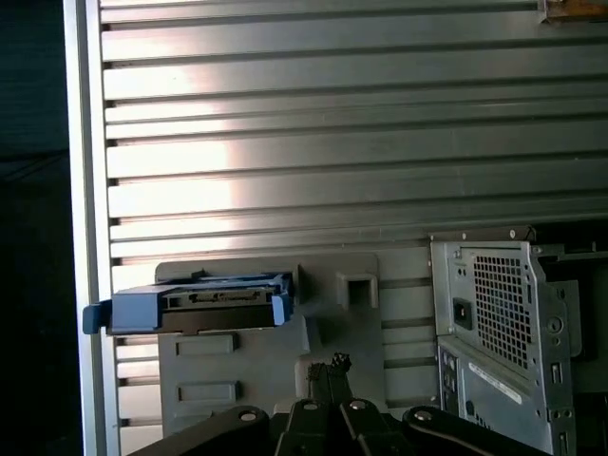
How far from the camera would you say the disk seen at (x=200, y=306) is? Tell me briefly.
The depth of the disk seen at (x=200, y=306) is 8.6 inches.

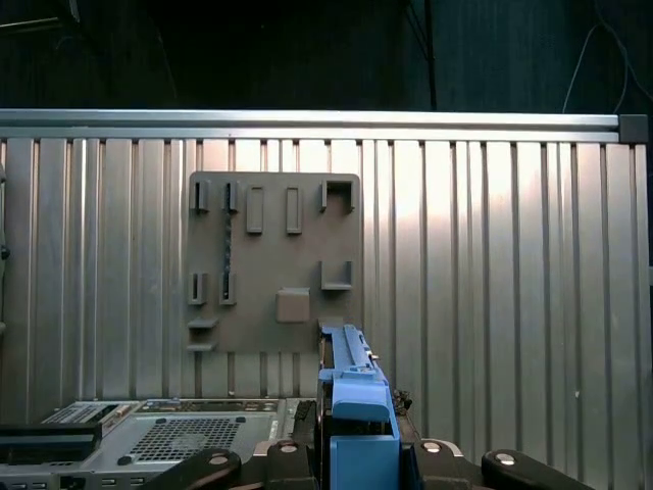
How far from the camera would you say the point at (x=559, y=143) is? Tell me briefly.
The depth of the point at (x=559, y=143) is 20.3 inches.

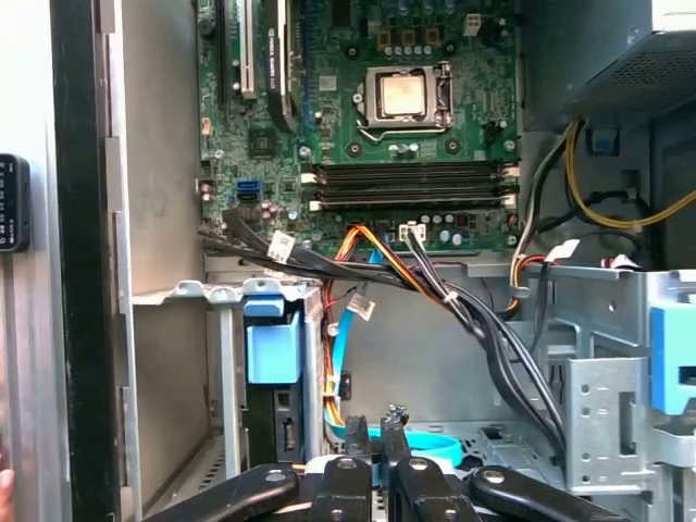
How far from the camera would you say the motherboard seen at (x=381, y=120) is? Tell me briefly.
The depth of the motherboard seen at (x=381, y=120) is 12.8 inches.

